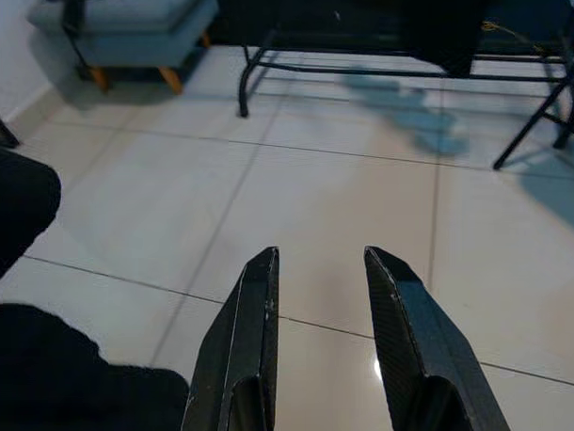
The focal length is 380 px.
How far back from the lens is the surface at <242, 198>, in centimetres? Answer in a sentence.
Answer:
Measured from the camera, the surface at <242, 198> is 104.5cm away.
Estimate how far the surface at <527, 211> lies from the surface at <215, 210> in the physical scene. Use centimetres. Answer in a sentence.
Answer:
distance from the surface at <215, 210> to the surface at <527, 211> is roughly 78.5cm
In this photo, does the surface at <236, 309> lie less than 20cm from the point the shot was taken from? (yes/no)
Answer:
yes
